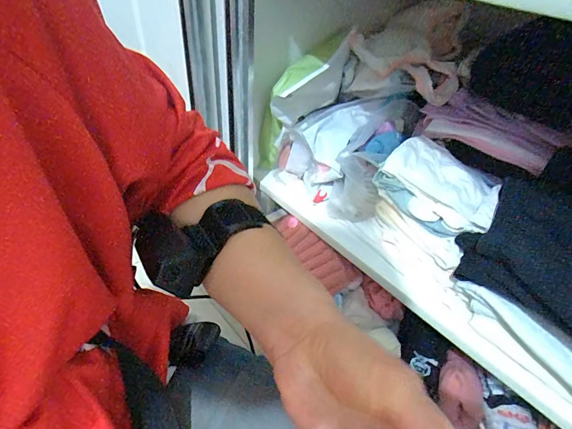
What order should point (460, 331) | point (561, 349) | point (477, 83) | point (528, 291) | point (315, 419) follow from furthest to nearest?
point (477, 83)
point (460, 331)
point (528, 291)
point (561, 349)
point (315, 419)

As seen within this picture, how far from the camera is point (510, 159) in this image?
46.9cm

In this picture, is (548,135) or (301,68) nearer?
(548,135)

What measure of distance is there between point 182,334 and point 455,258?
0.335m

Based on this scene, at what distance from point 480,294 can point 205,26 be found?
472 millimetres

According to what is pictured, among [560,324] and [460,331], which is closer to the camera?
[560,324]

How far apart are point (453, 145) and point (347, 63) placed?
24.1 centimetres

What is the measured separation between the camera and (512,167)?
0.467 meters

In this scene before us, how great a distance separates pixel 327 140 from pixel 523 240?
0.306m

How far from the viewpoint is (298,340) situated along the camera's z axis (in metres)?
0.203

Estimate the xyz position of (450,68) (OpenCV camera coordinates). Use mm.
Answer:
(264, -233, 538)

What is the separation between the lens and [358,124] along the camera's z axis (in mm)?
568

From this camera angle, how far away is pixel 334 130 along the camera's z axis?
1.802 feet

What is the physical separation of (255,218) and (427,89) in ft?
1.401

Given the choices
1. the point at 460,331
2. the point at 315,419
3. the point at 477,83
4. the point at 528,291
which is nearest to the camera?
the point at 315,419

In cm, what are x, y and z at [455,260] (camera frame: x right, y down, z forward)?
(21.8, 5.9, 43.2)

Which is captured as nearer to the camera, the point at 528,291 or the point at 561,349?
the point at 561,349

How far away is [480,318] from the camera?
1.343ft

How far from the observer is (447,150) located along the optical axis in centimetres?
53.1

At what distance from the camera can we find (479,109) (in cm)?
49.7

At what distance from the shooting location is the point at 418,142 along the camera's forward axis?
537 millimetres

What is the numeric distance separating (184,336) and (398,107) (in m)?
0.471

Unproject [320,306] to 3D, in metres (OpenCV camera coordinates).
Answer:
(0.021, 0.055, 0.206)
